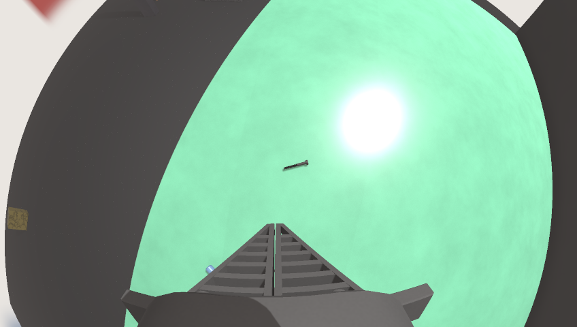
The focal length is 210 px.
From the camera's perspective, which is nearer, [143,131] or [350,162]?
[350,162]

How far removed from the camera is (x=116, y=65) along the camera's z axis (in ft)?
4.602

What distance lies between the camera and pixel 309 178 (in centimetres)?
21.9

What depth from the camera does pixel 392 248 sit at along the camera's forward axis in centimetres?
19.6

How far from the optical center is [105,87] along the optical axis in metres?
1.339

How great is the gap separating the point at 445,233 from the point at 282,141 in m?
0.227

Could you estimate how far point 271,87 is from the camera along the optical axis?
24.8cm

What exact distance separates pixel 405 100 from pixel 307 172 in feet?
0.536

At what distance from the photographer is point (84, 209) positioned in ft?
3.501

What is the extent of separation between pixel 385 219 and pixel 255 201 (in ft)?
0.461

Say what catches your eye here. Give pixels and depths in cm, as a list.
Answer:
- bolt [297, 165]: 21.9 cm

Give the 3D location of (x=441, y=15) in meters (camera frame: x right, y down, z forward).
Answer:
(0.339, -0.327, 0.293)

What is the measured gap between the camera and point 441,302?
6.78 inches

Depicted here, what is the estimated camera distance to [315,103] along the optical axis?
24.0 centimetres

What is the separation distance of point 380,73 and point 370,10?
0.156m

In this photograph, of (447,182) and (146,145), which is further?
(146,145)

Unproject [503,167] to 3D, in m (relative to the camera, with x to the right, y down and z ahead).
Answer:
(0.341, 0.007, 0.209)

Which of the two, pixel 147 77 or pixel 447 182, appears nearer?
pixel 447 182
